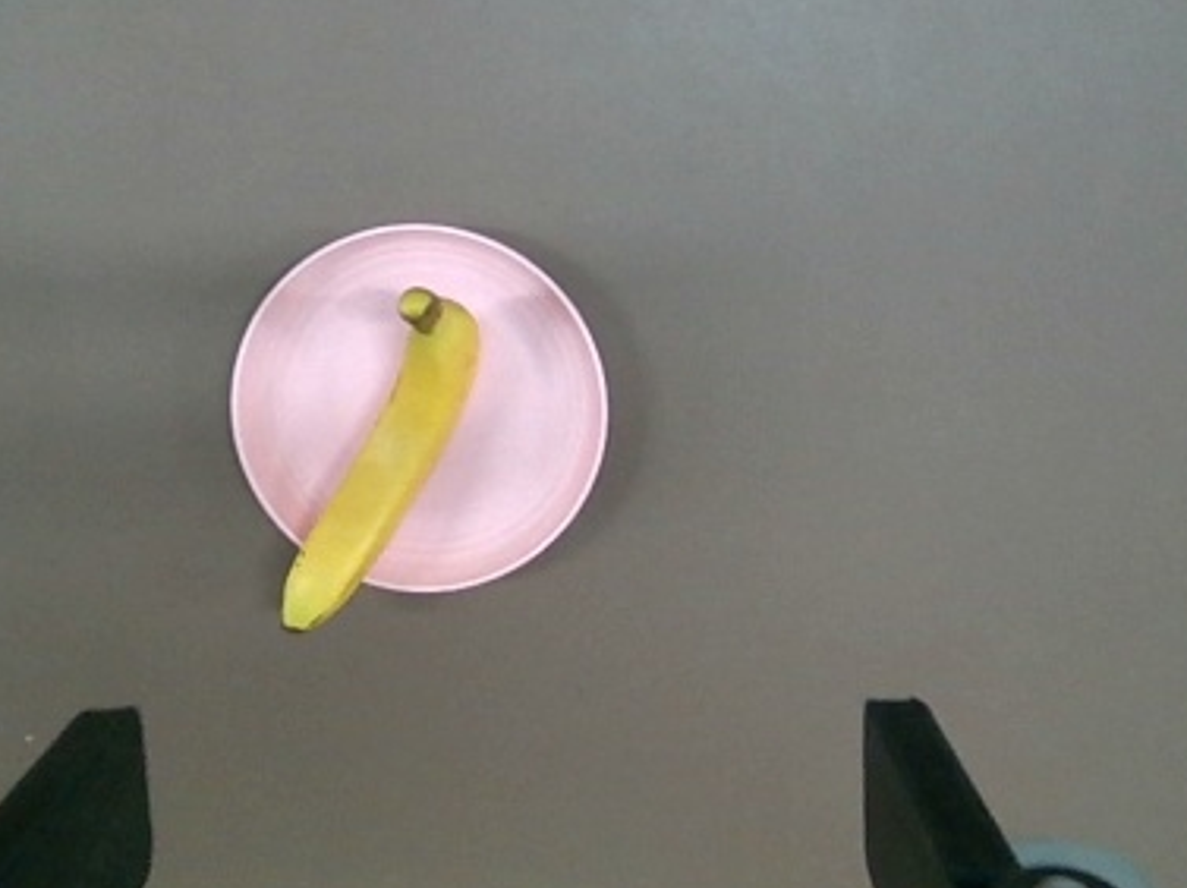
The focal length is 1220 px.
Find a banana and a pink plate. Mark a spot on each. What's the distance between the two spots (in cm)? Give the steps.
Banana: at (366, 511), depth ~ 62.6 cm
Pink plate: at (322, 341), depth ~ 65.1 cm
Gap in the image plane ~ 9.0 cm
Depth gap = 65.1 - 62.6 = 2.5 cm
Straight-line distance = sqrt(gap in the image plane**2 + depth gap**2) = sqrt(9.0**2 + 2.5**2) = 9.3 cm
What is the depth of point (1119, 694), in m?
0.68
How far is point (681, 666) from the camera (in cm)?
67.9
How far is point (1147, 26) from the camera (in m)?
0.63
